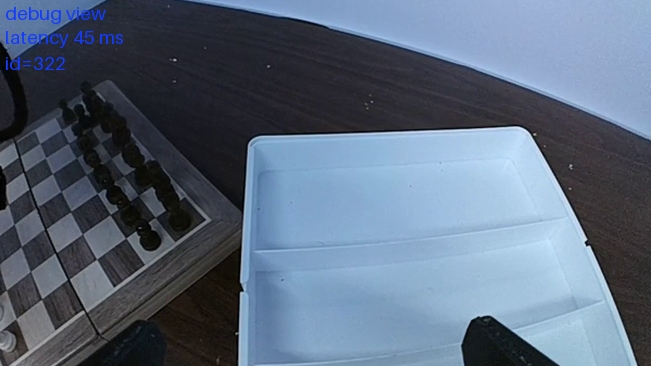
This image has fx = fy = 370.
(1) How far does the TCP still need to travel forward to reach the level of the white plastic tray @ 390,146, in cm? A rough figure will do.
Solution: 24 centimeters
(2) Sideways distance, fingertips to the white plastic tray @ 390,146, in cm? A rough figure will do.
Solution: Right: 7 centimeters
